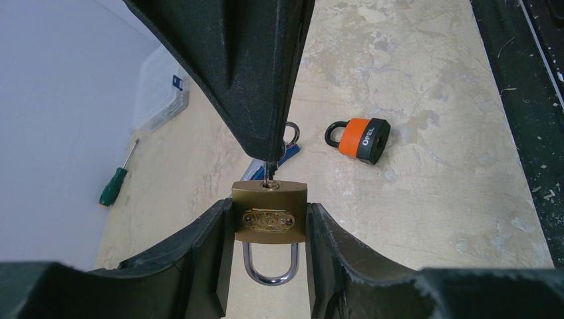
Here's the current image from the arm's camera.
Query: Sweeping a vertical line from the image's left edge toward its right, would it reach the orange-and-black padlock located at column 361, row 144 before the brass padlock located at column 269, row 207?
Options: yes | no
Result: no
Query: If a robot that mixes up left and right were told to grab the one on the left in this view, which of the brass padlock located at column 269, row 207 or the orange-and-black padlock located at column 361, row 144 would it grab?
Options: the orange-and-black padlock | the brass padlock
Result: the orange-and-black padlock
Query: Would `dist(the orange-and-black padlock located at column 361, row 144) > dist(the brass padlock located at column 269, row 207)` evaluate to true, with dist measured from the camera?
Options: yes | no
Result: yes
